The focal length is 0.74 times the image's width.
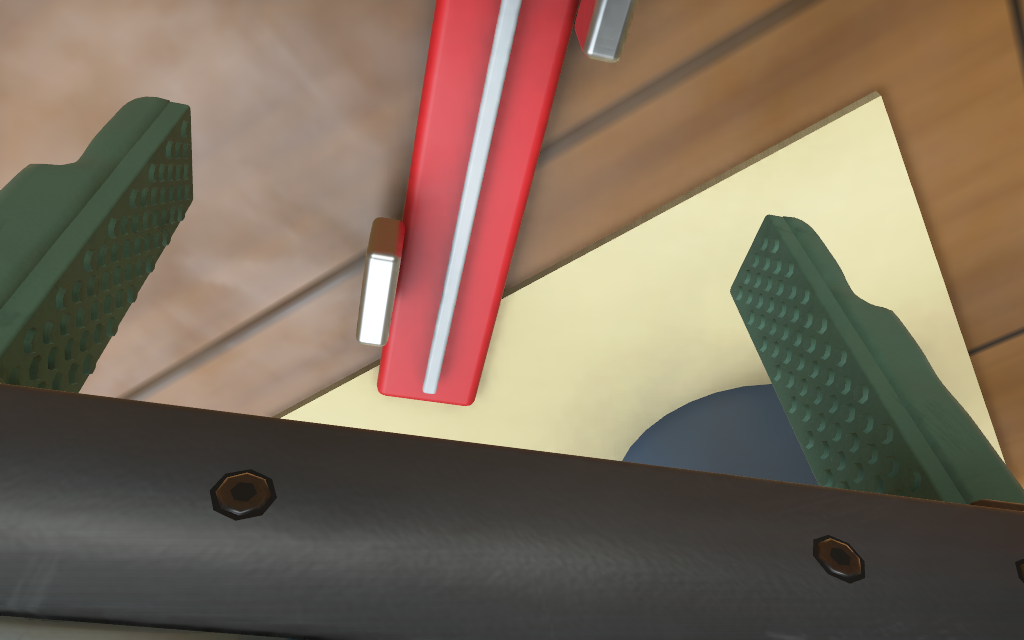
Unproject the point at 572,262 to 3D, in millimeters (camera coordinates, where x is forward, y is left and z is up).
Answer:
(206, -16, 16)

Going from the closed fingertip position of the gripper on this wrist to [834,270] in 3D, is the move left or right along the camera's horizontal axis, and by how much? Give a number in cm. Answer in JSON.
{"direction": "right", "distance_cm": 6.4}

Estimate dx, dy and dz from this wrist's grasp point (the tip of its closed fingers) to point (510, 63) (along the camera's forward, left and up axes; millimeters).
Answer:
(17, -5, 34)

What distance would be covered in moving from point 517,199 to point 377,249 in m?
0.038

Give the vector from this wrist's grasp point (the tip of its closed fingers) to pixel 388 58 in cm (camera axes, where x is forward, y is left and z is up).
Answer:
(2.3, 2.3, 3.7)

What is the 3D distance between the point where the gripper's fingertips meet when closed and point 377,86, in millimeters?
49

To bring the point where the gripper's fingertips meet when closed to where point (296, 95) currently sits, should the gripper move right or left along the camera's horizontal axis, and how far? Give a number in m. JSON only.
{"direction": "left", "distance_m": 0.045}

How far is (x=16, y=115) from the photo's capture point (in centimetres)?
17.9

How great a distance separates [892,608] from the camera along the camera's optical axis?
64 mm

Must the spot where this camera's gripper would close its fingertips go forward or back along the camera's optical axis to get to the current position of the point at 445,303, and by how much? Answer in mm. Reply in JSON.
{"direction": "forward", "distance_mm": 48}

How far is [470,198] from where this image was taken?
18.1cm

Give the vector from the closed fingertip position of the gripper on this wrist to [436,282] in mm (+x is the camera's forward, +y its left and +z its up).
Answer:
(51, 15, -13)

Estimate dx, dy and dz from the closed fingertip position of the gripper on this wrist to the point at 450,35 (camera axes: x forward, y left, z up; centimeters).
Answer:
(1.3, 0.8, 3.9)

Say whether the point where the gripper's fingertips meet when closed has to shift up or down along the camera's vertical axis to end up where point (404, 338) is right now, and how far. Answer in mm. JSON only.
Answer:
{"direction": "down", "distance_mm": 28}

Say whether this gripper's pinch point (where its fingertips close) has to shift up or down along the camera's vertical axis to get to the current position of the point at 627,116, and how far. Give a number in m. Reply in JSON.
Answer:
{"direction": "up", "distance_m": 0.027}

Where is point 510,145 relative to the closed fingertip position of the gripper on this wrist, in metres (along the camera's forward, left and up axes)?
(0.029, -0.005, 0.019)

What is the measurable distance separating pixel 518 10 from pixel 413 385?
112 mm

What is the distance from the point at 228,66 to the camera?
0.174 meters

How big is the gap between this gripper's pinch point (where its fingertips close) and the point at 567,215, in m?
0.054

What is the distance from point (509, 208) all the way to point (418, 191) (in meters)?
0.023
